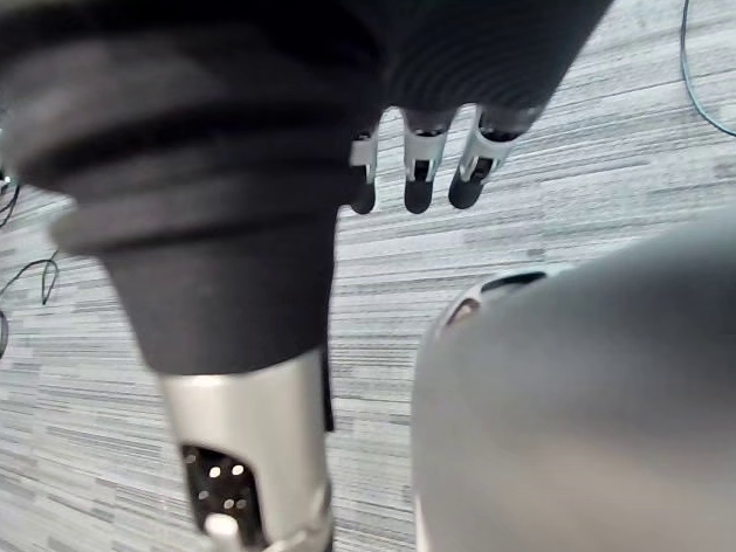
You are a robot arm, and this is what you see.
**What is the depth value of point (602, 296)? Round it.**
8 centimetres

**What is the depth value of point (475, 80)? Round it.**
7 centimetres

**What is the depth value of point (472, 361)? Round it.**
10 centimetres

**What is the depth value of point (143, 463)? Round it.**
83 centimetres

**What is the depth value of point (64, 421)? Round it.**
99 centimetres

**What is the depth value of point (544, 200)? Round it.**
63 centimetres

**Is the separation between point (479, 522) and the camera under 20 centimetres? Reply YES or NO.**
YES

